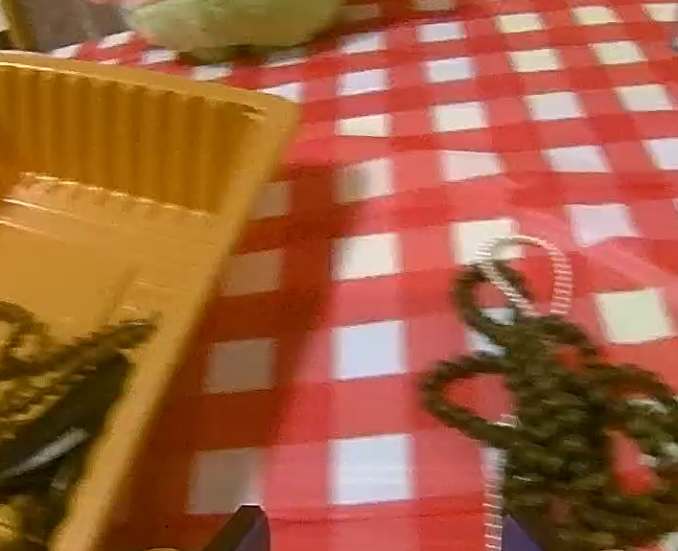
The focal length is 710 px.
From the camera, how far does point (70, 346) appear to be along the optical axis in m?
0.307

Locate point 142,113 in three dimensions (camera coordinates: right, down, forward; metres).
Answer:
(-0.100, -0.084, 0.352)

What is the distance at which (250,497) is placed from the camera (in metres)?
0.251

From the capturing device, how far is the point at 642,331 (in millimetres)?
266

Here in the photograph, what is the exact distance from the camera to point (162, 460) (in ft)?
0.889

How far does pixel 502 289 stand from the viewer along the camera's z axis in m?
0.288

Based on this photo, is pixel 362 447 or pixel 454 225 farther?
pixel 454 225

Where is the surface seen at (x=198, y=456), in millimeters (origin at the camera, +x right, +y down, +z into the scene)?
(-55, 69, 269)

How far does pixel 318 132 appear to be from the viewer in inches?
16.25

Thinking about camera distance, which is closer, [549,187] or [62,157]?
[549,187]

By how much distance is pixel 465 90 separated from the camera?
0.418 m

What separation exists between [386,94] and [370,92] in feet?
0.038

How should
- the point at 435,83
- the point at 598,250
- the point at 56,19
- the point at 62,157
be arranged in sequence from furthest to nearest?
the point at 56,19 > the point at 435,83 > the point at 62,157 > the point at 598,250

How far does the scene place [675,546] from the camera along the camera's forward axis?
0.200 metres

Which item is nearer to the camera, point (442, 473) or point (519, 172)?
point (442, 473)

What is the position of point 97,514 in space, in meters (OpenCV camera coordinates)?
(-0.075, 0.071, 0.202)

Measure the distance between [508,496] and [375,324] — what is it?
0.323ft

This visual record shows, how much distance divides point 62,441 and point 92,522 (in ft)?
0.216

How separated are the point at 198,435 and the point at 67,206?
0.549 ft

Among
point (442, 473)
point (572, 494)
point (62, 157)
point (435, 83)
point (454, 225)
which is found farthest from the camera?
point (435, 83)

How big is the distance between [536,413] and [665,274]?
10.0 cm

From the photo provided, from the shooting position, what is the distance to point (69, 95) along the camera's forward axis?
354 mm

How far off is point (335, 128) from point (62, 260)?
0.170 meters
